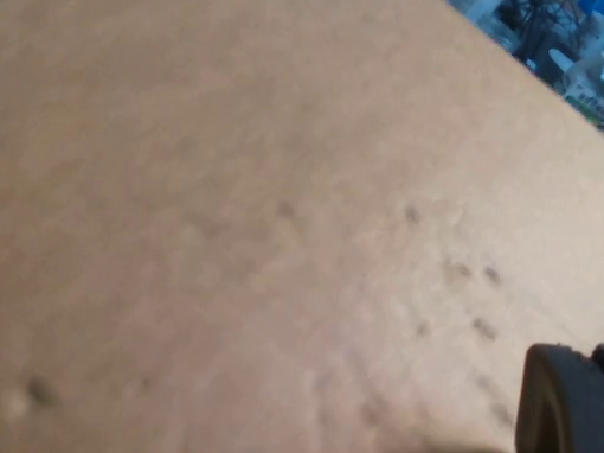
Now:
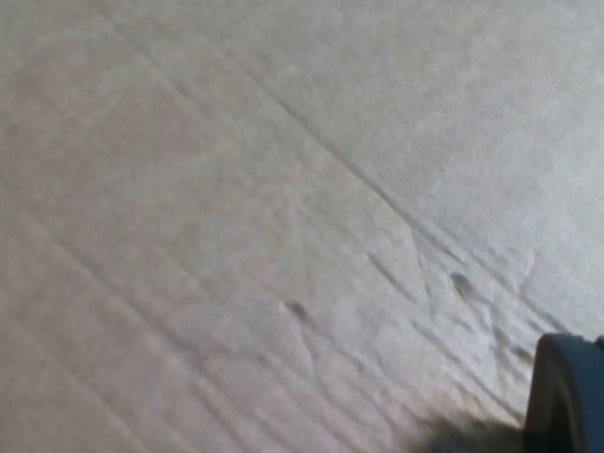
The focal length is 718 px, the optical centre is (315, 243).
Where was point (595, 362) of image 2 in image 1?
on the gripper
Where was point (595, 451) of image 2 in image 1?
on the gripper
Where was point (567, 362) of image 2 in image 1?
on the gripper
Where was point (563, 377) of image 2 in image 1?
on the gripper
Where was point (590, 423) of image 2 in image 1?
on the gripper
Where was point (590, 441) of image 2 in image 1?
on the gripper
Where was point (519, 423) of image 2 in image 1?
on the gripper
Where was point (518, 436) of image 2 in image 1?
on the gripper
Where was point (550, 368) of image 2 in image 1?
on the gripper
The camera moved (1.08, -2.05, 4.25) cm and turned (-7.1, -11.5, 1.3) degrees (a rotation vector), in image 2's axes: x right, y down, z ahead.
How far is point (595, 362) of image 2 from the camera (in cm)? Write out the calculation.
Match in image 1: it moves with the camera, so can't triangulate
Depth by eye: about 10.0 cm
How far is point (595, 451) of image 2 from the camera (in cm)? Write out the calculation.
Match in image 1: it moves with the camera, so can't triangulate
Depth by eye: about 8.1 cm
